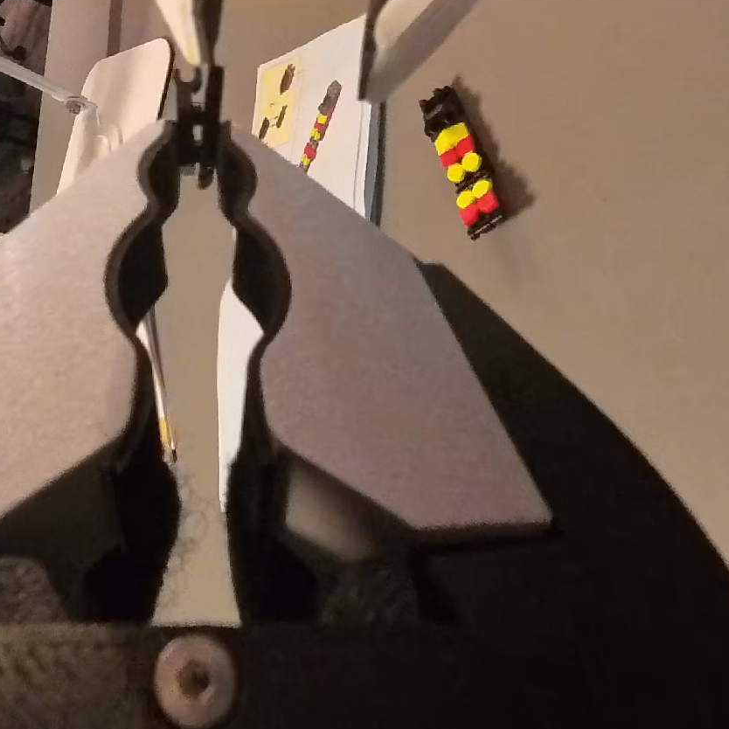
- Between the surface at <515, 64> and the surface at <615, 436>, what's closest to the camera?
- the surface at <615, 436>
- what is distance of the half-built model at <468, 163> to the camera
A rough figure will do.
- 304 mm
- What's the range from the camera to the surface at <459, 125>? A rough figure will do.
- 308 mm
